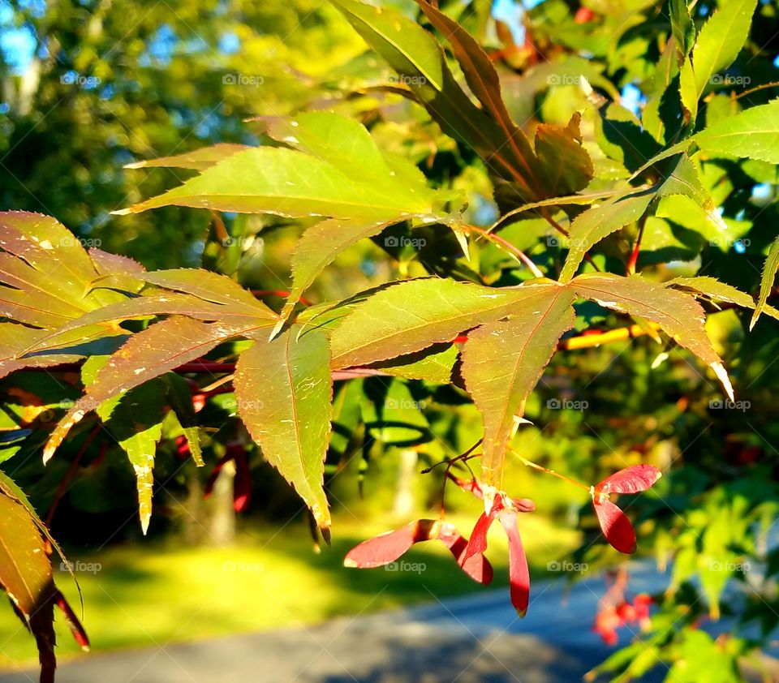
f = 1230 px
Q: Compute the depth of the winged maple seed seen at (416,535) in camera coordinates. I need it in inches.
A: Along the camera's viewing axis, the winged maple seed seen at (416,535) is 11.7 inches out.
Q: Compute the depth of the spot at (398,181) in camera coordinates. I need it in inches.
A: Along the camera's viewing axis, the spot at (398,181) is 11.9 inches out.
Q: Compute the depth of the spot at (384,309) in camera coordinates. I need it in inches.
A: Along the camera's viewing axis, the spot at (384,309) is 11.3 inches out.
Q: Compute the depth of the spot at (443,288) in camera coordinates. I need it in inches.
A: Along the camera's viewing axis, the spot at (443,288) is 11.4 inches out.
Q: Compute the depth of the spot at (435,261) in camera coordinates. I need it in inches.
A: Along the camera's viewing axis, the spot at (435,261) is 12.3 inches out.
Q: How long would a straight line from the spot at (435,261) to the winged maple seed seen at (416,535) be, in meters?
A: The distance from the spot at (435,261) to the winged maple seed seen at (416,535) is 0.070 meters.
